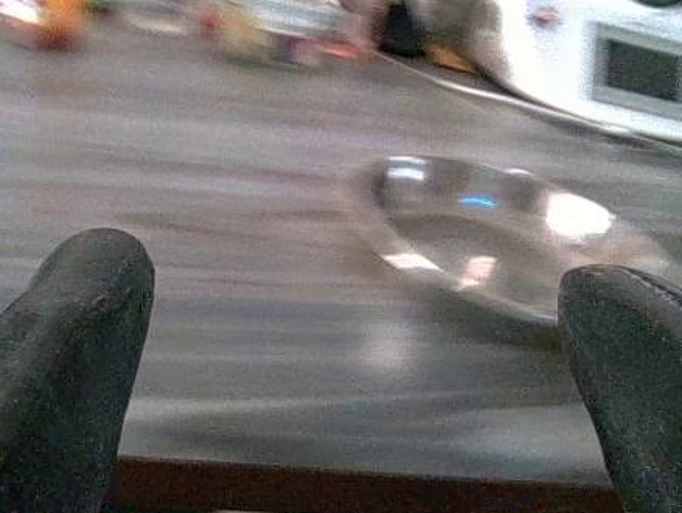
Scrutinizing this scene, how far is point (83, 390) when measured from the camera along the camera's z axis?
0.071 m

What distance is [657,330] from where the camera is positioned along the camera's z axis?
0.079 m

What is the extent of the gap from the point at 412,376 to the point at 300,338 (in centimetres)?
4.3

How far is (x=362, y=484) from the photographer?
0.204m

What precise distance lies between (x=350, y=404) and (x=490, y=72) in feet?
1.807

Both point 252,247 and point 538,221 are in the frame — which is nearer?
point 252,247

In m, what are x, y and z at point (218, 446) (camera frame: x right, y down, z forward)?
(-0.038, 0.058, 0.193)

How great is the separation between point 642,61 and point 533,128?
0.461ft

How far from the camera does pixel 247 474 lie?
196 millimetres

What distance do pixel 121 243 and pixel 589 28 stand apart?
24.60 inches

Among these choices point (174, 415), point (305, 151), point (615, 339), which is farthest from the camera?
point (305, 151)

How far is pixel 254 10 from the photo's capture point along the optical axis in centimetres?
50.3

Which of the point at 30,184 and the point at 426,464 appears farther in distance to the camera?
the point at 30,184

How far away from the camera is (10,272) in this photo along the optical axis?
0.225 meters

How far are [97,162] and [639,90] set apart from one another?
522mm

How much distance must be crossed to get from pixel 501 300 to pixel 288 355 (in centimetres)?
8.5

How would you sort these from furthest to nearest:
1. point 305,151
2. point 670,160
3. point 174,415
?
point 670,160 > point 305,151 > point 174,415

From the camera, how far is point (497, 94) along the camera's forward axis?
65.7 centimetres

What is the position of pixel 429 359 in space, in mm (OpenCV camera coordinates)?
(33, 39, 242)

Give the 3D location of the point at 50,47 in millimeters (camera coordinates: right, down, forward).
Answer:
(-210, -151, 441)

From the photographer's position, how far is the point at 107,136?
345 mm

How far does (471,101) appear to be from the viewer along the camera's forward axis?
2.017 feet
